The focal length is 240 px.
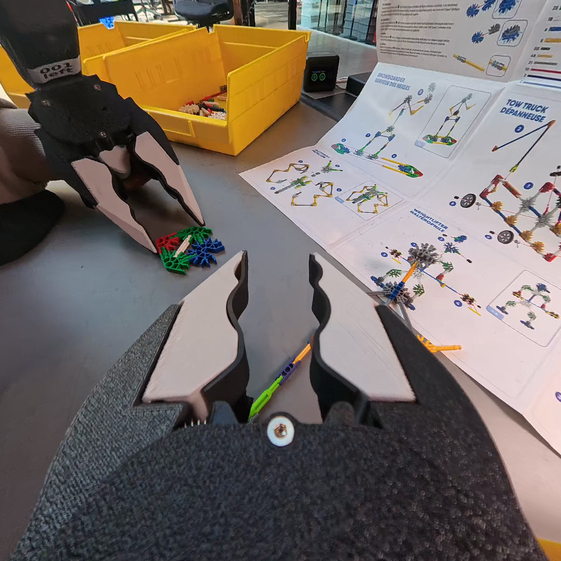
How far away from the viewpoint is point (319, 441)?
0.164 feet

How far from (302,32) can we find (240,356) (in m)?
0.596

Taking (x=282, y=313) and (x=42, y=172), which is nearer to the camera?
(x=282, y=313)

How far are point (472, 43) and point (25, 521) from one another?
1.742ft

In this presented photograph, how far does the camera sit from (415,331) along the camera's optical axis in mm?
196

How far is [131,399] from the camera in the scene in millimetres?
62

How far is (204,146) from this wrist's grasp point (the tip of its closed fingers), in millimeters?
320

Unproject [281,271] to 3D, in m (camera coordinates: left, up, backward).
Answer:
(-0.001, 0.009, -0.235)

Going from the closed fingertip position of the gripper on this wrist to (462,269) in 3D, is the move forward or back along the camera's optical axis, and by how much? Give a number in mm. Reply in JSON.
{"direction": "forward", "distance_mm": 80}

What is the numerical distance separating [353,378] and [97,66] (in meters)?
0.513

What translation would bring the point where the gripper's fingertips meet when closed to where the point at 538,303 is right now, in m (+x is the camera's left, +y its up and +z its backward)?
(-0.229, -0.035, -0.057)

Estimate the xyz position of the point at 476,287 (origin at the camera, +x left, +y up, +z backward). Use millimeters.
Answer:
(-183, -7, -220)

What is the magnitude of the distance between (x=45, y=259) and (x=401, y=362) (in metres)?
0.334

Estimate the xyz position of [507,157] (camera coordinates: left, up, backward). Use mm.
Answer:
(-243, 132, -252)

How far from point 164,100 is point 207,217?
311 mm

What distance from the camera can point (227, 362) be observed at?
71 mm

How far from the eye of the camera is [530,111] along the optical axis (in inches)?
9.17

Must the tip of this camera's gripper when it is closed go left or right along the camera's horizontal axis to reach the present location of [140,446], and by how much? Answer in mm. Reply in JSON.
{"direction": "left", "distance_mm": 31}

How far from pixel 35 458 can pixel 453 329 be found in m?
0.310

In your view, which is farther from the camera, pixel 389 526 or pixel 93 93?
pixel 93 93

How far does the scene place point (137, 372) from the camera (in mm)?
68

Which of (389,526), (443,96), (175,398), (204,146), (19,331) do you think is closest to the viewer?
(389,526)

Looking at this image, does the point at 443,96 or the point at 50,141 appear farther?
the point at 443,96

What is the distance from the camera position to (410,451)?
49 millimetres

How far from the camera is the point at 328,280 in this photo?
0.109 meters

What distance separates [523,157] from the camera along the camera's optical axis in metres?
0.242

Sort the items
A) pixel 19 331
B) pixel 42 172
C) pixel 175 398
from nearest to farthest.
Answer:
pixel 175 398 < pixel 19 331 < pixel 42 172
